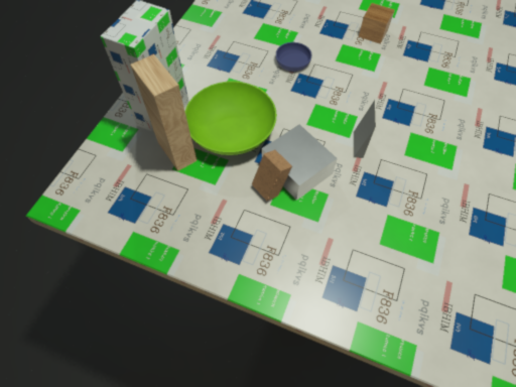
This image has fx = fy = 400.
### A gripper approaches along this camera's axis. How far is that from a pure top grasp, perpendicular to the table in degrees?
30

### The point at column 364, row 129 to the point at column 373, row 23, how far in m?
0.299

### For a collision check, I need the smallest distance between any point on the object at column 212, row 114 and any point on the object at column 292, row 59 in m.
0.108

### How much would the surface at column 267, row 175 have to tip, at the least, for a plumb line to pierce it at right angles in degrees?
68

